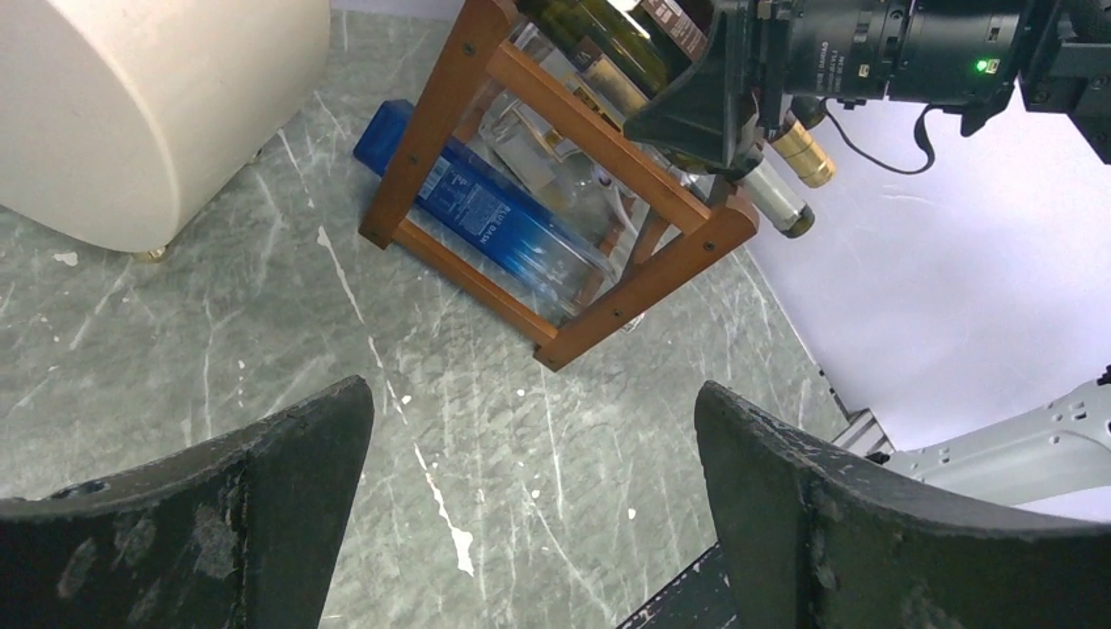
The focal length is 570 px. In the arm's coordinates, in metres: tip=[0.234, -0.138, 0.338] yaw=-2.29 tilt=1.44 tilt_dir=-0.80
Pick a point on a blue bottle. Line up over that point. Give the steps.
Blue bottle: at (476, 202)
Where the gripper would land: (299, 546)
Offset right in the picture ~ 0.072 m
Offset up in the picture ~ 0.286 m
Picture right, in the arm's axes = (cos(yaw), sin(yaw)) = (cos(-2.29), sin(-2.29)) = (-0.659, -0.752)
Picture up, in the arm's axes = (-sin(yaw), cos(yaw)) = (0.752, -0.659)
Move = offset right * picture right + offset up * picture up = 0.072 * (-0.659, -0.752) + 0.286 * (0.752, -0.659) = (0.168, -0.243) m
Goal = tip + move = (0.234, -0.138) + (0.168, -0.243) = (0.402, -0.381) m
Distance to move = sqrt(0.168**2 + (-0.243)**2) = 0.295 m
Lined up already (within 0.02 m)? 0.295 >= 0.02, so no
